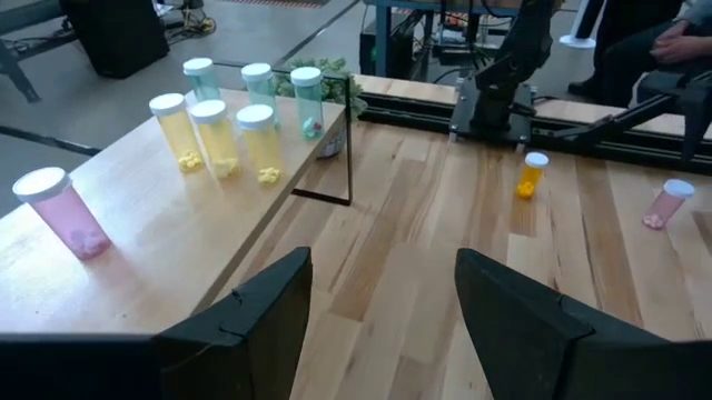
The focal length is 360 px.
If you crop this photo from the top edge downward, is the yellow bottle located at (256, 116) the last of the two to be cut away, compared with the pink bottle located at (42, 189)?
no
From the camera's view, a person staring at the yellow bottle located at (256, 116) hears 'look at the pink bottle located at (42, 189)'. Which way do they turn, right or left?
left
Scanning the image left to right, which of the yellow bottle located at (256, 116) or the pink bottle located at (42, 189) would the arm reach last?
the yellow bottle
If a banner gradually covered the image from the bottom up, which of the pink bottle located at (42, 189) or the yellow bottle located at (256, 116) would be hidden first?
the pink bottle
